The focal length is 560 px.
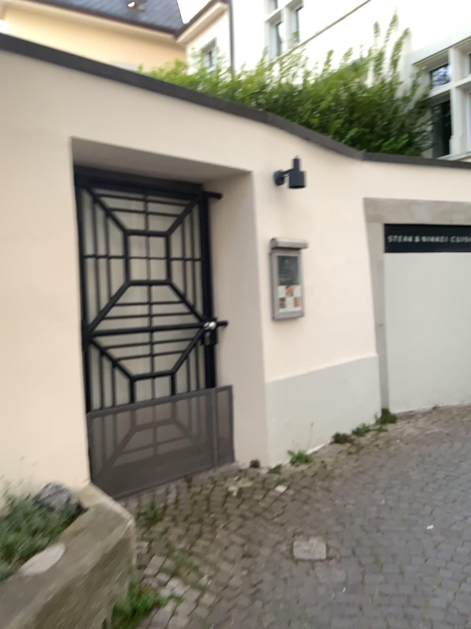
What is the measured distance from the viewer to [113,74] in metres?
3.10

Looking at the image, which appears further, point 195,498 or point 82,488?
point 195,498

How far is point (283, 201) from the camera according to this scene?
4.24 m

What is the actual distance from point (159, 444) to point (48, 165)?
1.91m

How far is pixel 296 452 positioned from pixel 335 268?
1.61 meters

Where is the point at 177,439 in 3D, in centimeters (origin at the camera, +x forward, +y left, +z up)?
(383, 40, -85)

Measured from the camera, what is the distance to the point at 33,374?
2731mm

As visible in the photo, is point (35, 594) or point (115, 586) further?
point (115, 586)

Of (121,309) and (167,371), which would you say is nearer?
(121,309)

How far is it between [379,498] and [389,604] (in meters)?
1.07

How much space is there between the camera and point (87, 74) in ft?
9.74

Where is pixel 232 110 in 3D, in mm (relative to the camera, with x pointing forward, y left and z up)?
(3792, 23, 1389)

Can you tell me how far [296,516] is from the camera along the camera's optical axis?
10.6 feet

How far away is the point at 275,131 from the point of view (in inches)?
164

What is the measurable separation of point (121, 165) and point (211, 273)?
43.8 inches

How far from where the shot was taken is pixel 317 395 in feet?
14.6

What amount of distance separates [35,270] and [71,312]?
32 cm

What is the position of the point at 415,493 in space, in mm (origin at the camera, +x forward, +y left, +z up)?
(3496, -1133, -1125)

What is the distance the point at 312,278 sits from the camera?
454 cm

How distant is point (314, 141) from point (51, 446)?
3.27 meters

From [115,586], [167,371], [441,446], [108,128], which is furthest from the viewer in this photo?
[441,446]

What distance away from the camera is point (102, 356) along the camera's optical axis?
140 inches

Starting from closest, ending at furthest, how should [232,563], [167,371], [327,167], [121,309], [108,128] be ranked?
[232,563], [108,128], [121,309], [167,371], [327,167]
